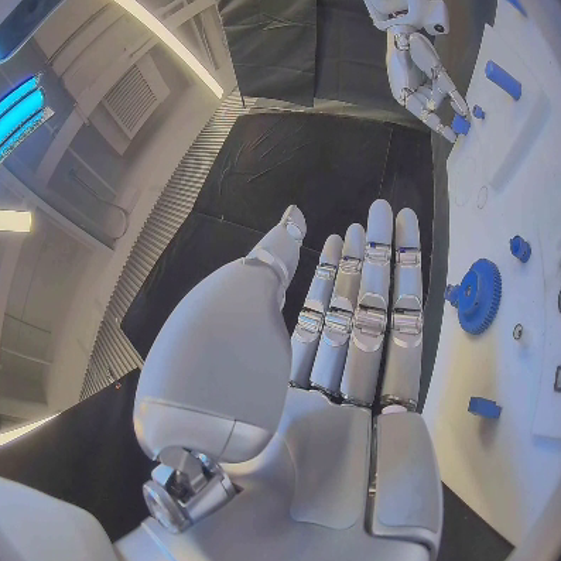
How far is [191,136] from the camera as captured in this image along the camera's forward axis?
1517 millimetres

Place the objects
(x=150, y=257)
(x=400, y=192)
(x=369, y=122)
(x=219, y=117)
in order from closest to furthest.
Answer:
(x=400, y=192), (x=369, y=122), (x=150, y=257), (x=219, y=117)

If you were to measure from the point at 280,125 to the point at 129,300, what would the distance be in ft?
4.706

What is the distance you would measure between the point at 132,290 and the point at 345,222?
142.3 cm

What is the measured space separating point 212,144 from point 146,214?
762 mm

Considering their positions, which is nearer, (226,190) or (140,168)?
(226,190)

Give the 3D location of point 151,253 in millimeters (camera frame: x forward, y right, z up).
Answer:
(1168, -915, 152)

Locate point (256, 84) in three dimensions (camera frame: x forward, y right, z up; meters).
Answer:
(1.049, -0.153, 1.090)

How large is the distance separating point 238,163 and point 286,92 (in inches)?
20.38

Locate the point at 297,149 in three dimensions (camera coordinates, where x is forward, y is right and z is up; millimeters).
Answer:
(967, 99, 586)

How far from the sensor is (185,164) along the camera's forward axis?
137.1 cm

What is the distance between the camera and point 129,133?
4.151 ft

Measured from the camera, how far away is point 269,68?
3.091 ft

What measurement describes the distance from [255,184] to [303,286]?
54.4cm

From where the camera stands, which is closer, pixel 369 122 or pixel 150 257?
pixel 369 122

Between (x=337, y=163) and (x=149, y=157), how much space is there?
1668mm

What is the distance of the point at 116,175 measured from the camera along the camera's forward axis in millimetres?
1269

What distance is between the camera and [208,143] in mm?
1351

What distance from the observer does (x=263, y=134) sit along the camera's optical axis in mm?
1089

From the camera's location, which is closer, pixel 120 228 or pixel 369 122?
pixel 369 122

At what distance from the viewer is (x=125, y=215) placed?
1.325 meters

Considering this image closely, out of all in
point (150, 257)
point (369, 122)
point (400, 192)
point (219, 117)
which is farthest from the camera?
point (219, 117)

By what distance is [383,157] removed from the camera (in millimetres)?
796
